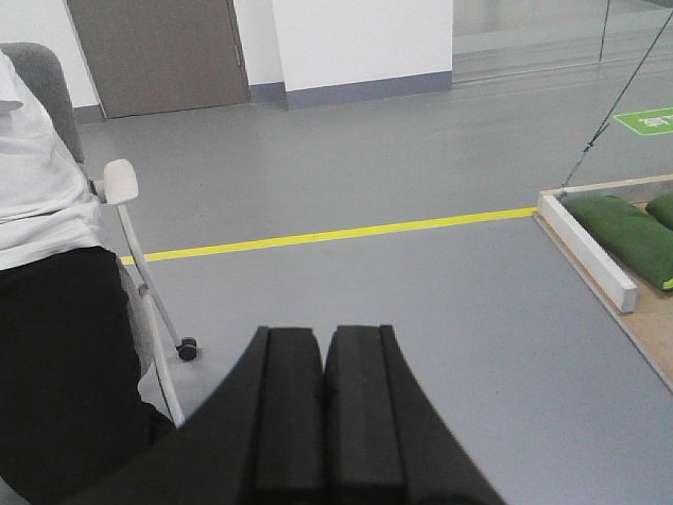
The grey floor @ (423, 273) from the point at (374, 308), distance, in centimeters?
~21.1cm
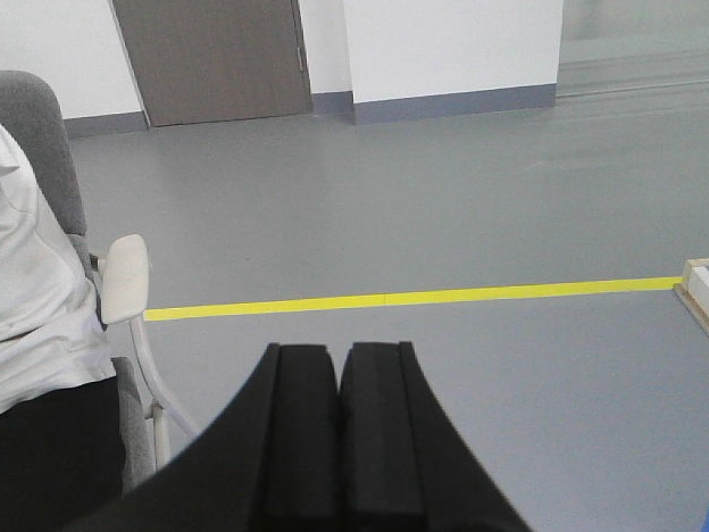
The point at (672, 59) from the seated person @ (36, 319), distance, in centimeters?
~299.5cm
